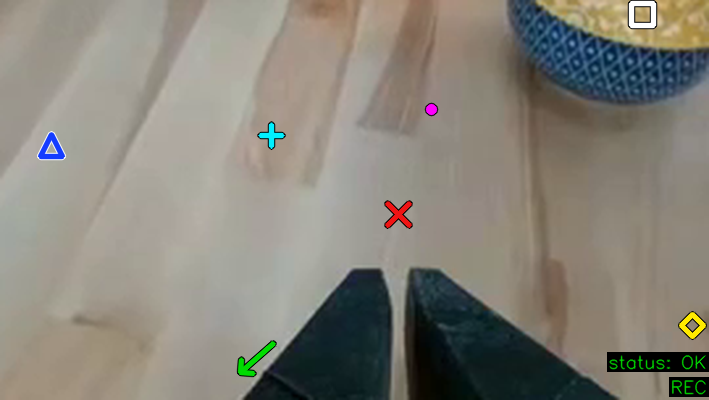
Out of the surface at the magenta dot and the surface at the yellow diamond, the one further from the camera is the surface at the magenta dot.
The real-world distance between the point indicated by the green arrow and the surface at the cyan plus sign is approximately 13 cm.
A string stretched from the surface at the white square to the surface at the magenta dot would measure 15 cm.
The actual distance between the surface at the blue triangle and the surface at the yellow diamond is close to 28 cm.
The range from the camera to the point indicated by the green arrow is 31 cm.
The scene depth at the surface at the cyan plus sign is 40 cm.
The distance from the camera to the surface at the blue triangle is 38 cm.
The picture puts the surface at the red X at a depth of 38 cm.
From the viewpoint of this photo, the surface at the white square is 49 cm away.
